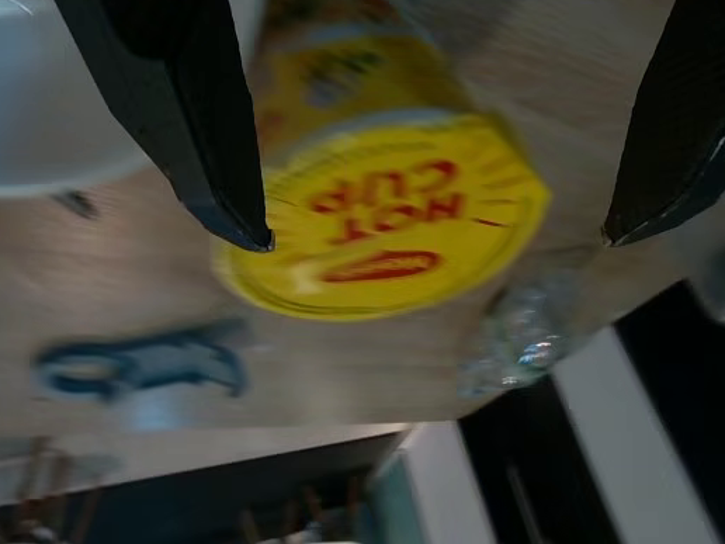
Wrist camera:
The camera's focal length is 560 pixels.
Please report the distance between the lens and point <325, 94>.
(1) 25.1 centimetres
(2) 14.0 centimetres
2
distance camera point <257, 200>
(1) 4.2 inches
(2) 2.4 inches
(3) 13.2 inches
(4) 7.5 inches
1
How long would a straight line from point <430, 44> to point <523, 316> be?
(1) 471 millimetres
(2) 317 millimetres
2
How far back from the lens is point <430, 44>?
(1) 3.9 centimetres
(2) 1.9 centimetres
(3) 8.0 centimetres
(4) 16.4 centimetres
4
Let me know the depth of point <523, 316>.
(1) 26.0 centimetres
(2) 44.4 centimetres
2
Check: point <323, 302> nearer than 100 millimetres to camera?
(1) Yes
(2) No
2
